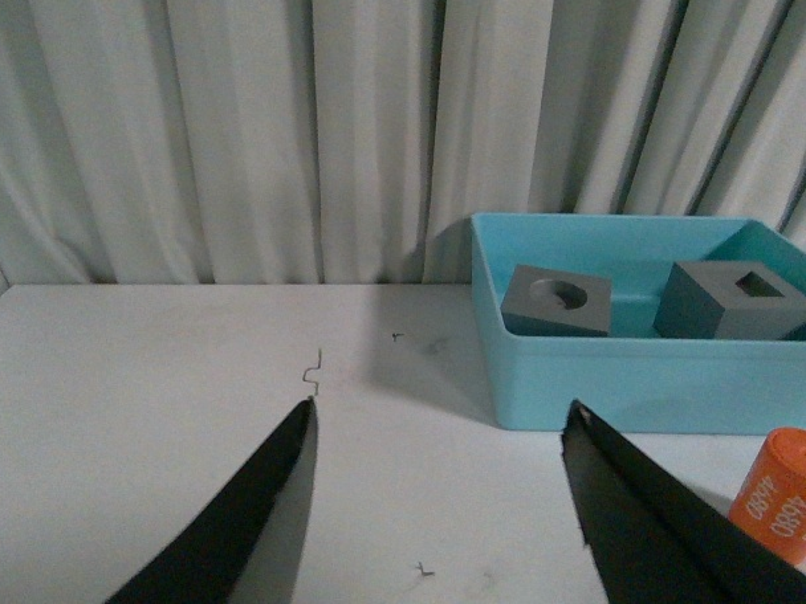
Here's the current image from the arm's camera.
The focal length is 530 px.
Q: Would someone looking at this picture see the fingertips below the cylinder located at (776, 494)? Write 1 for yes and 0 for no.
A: 0
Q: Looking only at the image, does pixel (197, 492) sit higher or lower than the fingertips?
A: lower
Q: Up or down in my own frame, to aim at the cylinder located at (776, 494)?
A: down
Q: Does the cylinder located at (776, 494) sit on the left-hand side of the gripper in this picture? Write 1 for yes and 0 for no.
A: 0
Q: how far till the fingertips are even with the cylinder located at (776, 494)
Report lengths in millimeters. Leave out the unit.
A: 139
